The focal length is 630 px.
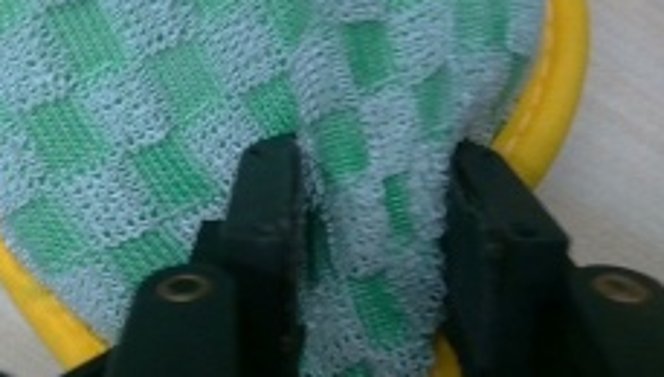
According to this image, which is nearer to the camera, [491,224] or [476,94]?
[491,224]

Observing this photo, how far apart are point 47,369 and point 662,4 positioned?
0.486 ft

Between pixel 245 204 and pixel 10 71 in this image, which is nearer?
pixel 245 204

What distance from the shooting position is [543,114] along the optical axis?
11.2 centimetres

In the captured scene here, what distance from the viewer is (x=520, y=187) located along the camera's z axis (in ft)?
0.27

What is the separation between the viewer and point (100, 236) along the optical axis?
0.10 metres

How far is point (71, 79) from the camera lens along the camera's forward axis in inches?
3.92

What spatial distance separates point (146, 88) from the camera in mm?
100

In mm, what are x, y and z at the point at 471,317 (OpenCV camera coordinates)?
(17, 16, 79)

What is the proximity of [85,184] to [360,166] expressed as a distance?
0.147 feet

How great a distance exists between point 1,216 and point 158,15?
0.04m

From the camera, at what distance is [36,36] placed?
0.10m

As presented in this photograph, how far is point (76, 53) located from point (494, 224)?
0.231 feet

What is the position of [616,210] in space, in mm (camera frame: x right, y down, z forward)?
(57, 4, 129)

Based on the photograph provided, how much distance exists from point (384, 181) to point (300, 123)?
0.062ft

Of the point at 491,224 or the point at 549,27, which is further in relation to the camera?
the point at 549,27

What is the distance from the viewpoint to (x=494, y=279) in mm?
73

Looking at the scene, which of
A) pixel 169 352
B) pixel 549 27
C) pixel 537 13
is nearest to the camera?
pixel 169 352

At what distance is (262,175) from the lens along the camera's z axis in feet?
0.26

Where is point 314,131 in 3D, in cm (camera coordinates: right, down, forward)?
(-0.3, -0.9, 10.0)

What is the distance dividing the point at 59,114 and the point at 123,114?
10 millimetres

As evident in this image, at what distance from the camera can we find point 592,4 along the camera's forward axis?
13.4cm

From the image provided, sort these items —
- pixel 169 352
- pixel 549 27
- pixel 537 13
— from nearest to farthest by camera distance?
pixel 169 352 < pixel 537 13 < pixel 549 27
